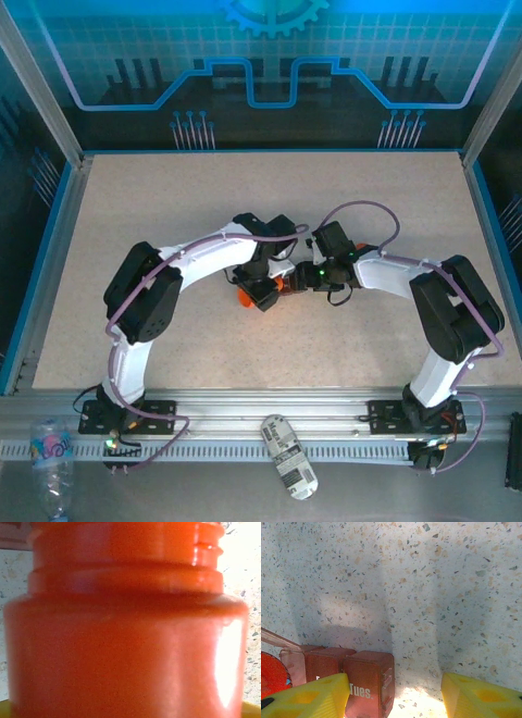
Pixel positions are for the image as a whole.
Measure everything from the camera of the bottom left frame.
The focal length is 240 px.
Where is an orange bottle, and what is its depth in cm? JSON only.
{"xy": [127, 648], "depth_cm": 4.3}
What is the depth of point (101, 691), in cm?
4.4
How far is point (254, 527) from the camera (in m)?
0.097
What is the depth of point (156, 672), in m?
0.044
